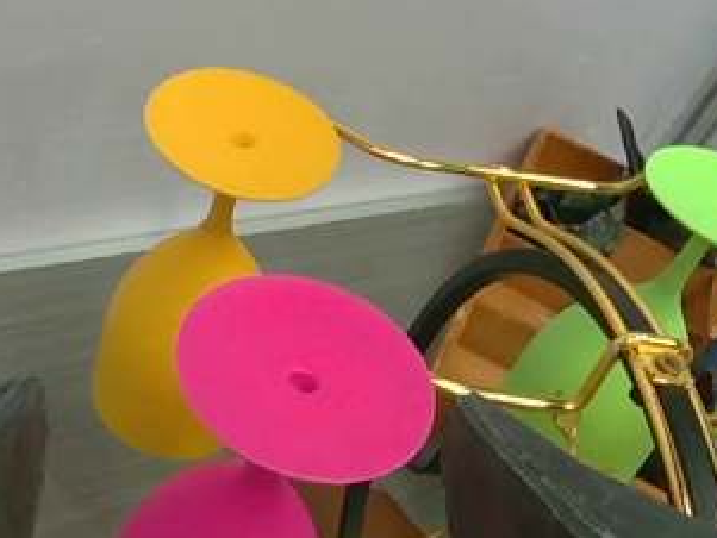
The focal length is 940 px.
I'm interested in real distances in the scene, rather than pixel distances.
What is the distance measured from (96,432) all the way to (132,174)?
0.19 m

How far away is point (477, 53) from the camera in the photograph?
72.8 cm

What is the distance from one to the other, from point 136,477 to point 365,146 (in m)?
0.26

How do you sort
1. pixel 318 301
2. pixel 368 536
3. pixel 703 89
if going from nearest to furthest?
pixel 318 301, pixel 368 536, pixel 703 89

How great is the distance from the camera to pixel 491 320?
66.1cm

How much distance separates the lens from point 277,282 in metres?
0.28

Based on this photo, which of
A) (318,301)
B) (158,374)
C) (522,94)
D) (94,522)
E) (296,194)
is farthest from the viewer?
(522,94)

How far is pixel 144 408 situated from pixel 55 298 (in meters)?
0.22

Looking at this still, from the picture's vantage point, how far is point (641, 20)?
0.81m

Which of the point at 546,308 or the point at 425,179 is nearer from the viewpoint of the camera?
the point at 546,308

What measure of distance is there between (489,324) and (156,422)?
0.31 metres

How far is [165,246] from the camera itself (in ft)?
1.29

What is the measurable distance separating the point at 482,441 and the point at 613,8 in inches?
27.99

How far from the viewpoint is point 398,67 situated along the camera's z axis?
0.69 meters

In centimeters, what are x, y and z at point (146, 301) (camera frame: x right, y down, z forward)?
(-9.0, 1.4, 38.9)

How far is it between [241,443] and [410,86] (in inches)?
20.36

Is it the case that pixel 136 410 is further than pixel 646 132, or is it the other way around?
pixel 646 132

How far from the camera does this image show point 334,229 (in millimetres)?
736

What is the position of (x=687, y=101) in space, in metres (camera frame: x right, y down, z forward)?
(0.313, -0.161, 0.940)

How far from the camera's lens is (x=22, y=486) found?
5.12 inches

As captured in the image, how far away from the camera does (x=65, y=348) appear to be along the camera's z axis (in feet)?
1.87

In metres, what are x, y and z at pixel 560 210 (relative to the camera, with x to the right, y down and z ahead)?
(0.152, -0.044, 0.732)

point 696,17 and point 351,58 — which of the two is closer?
point 351,58
